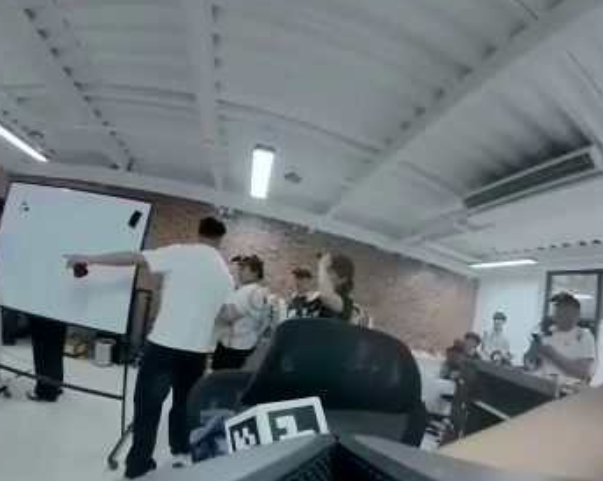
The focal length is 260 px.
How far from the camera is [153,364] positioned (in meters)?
1.350

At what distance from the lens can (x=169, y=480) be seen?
5.4 centimetres

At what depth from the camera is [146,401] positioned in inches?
49.86

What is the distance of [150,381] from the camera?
1.310 meters

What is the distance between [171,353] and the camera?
4.619 ft
